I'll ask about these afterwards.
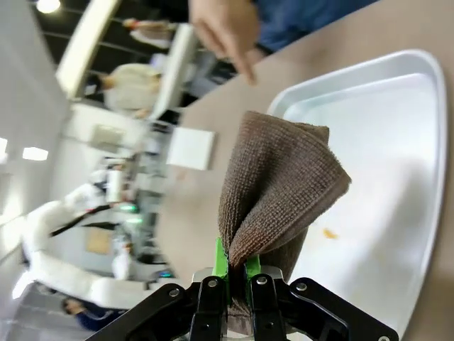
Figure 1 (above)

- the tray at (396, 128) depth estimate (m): 0.233
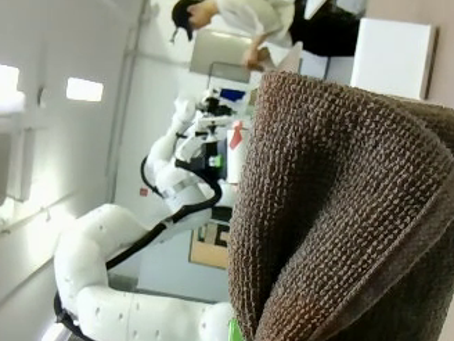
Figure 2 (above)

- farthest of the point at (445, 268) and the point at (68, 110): point at (68, 110)
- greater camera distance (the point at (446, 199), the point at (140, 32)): point at (140, 32)
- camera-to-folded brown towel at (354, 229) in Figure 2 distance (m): 0.109
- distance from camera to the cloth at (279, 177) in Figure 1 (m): 0.110
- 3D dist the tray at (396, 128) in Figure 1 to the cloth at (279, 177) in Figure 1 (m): 0.208
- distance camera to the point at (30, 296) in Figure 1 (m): 3.296
